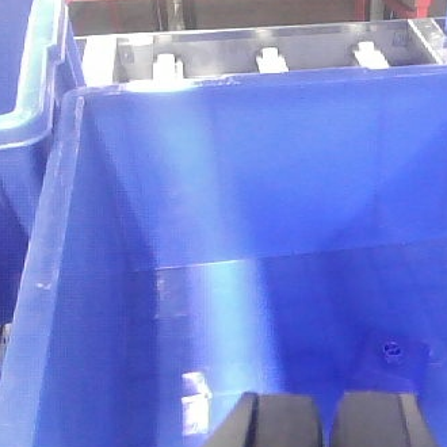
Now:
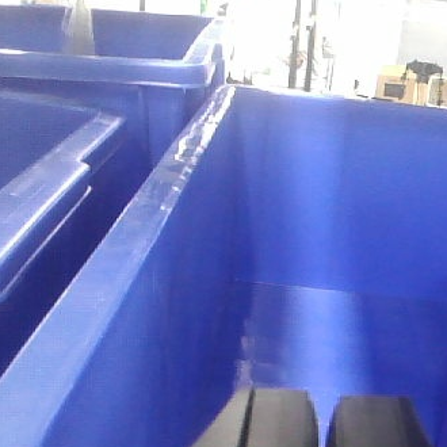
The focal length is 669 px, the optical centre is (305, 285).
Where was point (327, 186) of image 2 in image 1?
[205, 170]
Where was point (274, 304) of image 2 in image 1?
[179, 293]
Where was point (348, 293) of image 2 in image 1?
[250, 261]
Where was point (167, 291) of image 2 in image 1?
out of view
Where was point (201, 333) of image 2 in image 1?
[109, 394]
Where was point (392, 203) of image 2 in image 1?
[273, 174]
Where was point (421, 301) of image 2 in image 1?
[320, 253]
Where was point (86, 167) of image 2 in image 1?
out of view
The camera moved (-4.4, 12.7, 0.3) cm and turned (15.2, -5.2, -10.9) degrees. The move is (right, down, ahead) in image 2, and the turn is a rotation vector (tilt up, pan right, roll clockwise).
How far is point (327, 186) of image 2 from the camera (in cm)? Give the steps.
Same point in image 1: (205, 170)
Lens distortion: small
Corrected for the turn = (205, 170) rotated by (-15.2, 5.2, 10.9) degrees = (274, 337)
Parallax in y = 337 - 186 = 151 px
Pixels from centre = 337 - 285 = 52 px
Depth = (focal length * move down - pixels from centre * move ahead) / parallax = (669 * 12.7 - 52 * 0.3) / 151 = (8496.3 - 15.6) / 151 = 8480.7 / 151 = 56.2 cm
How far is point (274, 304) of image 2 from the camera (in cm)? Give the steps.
Same point in image 1: (179, 293)
Lens distortion: small
Corrected for the turn = (179, 293) rotated by (-15.2, 5.2, 10.9) degrees = (221, 454)
Parallax in y = 454 - 304 = 150 px
Pixels from centre = 454 - 285 = 169 px
Depth = (focal length * move down - pixels from centre * move ahead) / parallax = (669 * 12.7 - 169 * 0.3) / 150 = (8496.3 - 50.7) / 150 = 8445.6 / 150 = 56.3 cm
